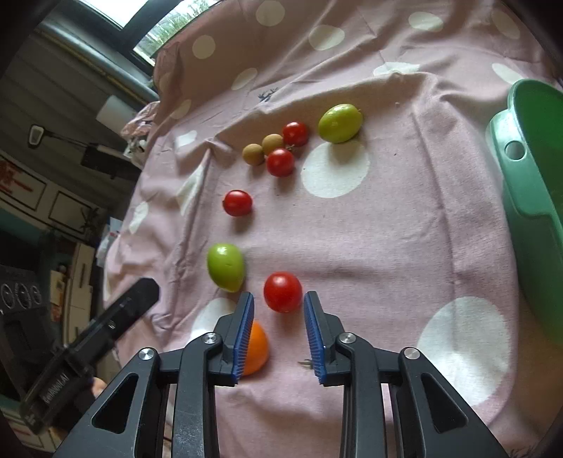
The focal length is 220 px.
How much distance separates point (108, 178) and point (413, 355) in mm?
2191

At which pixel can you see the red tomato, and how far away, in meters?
[283, 291], 0.155 meters

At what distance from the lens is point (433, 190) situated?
0.130m

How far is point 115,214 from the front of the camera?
170.9cm

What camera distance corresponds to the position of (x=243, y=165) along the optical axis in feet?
0.865

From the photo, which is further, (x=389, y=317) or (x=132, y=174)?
(x=132, y=174)

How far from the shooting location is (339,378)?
66 mm

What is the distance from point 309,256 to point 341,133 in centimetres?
12.1

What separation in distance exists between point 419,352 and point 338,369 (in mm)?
33

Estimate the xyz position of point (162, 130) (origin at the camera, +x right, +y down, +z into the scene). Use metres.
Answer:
(-0.322, -0.304, 0.470)

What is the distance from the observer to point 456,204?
11.0cm

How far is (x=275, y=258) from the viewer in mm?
192

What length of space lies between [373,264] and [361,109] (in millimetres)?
161

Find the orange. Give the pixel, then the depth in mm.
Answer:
(259, 349), 148 mm

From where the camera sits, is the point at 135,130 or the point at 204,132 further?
the point at 135,130

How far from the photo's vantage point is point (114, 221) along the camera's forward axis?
2.688 feet

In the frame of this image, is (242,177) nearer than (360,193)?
No

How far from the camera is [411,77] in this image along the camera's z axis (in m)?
0.143

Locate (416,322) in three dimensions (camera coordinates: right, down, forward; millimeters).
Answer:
(90, 54, 117)

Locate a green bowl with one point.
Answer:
(528,176)
